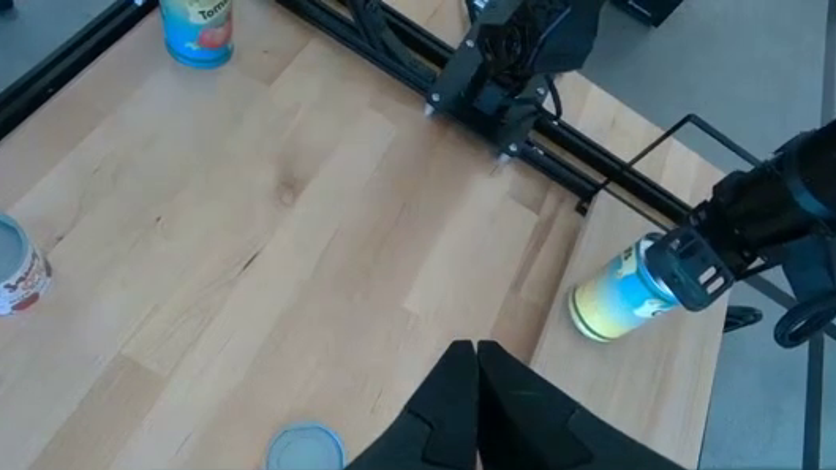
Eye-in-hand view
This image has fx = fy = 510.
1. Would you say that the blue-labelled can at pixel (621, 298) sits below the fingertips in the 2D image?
No.
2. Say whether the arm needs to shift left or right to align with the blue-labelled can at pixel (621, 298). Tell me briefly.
Right, I think.
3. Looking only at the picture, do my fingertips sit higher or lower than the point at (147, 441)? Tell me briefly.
In the picture, the fingertips appear higher than the point at (147, 441).
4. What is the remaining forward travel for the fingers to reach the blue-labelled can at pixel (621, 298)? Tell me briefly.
32.4 cm ahead.
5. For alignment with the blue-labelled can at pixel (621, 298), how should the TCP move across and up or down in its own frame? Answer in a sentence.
Move 16.8 cm to the right and 11.8 cm down.
